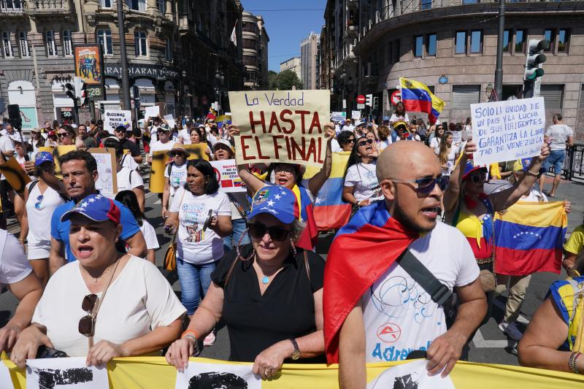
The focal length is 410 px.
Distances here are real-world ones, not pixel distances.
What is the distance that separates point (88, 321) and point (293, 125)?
97.1 inches

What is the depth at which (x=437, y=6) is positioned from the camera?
2858 cm

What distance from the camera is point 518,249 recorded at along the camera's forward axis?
438 centimetres

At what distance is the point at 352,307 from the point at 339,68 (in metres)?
62.4

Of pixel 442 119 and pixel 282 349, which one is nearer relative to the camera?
pixel 282 349

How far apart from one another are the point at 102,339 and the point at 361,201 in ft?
14.0

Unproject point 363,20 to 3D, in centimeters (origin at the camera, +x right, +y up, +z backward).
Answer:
(751, 1823, -4303)

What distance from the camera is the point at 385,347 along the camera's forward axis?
193cm

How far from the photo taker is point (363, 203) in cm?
577

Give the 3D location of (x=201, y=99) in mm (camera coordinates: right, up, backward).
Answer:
(-11078, 11661, -50594)

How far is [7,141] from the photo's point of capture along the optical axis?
1005 cm

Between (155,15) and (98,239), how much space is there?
127 feet

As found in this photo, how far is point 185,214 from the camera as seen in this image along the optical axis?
13.5ft

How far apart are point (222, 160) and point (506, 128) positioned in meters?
3.83

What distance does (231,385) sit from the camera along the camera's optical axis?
2.07 metres

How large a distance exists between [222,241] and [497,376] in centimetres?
281

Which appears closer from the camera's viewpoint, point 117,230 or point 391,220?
point 391,220

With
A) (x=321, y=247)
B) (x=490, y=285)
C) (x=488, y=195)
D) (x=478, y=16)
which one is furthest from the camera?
(x=478, y=16)

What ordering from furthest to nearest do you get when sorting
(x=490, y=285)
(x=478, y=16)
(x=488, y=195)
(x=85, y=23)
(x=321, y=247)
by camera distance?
(x=85, y=23)
(x=478, y=16)
(x=321, y=247)
(x=488, y=195)
(x=490, y=285)

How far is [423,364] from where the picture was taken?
187cm

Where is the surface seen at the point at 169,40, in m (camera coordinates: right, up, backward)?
(-11.65, 14.67, -39.22)

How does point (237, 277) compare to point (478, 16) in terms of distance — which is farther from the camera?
point (478, 16)

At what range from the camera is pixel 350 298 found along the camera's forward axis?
175cm
